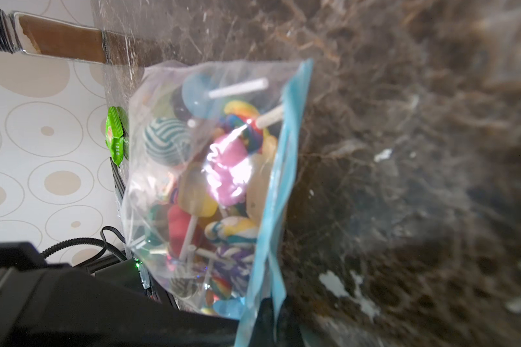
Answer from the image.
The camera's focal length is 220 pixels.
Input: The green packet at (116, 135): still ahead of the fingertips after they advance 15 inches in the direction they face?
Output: no
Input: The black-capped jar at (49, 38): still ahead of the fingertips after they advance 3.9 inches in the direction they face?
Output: yes
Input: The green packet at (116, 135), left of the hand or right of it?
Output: left
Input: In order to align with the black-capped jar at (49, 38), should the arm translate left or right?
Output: left
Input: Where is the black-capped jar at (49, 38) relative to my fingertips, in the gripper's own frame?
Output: left 11.1 inches / up 4.6 inches / forward 9.8 inches
